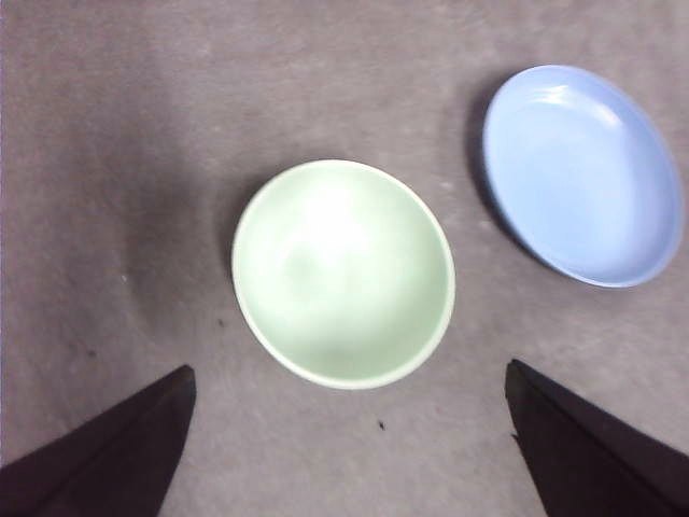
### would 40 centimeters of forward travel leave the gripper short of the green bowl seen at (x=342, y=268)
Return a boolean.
false

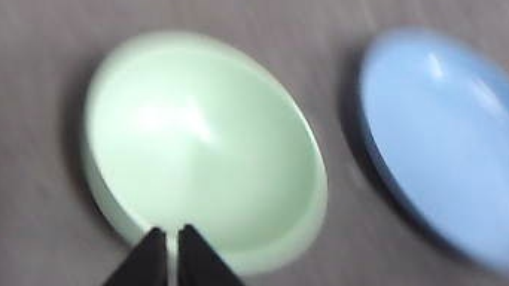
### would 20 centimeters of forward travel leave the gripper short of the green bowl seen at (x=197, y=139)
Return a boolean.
true

